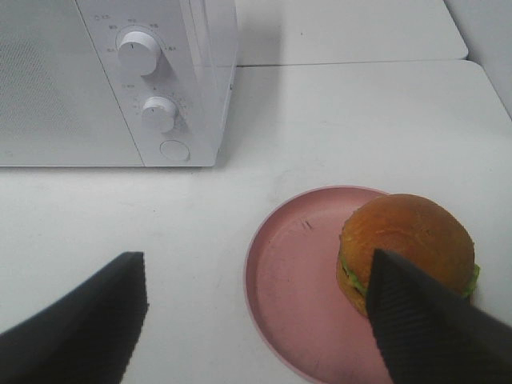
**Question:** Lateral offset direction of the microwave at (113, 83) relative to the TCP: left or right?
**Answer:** left

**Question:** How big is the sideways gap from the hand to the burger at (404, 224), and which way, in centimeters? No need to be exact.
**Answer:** 12 centimeters right

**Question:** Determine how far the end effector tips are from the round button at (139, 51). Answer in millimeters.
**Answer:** about 308 millimeters

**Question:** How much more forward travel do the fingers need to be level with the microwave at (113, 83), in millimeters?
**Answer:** about 330 millimeters

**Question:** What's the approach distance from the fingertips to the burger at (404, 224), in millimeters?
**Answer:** about 186 millimeters

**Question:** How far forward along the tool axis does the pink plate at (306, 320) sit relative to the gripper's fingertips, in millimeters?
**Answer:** about 211 millimeters

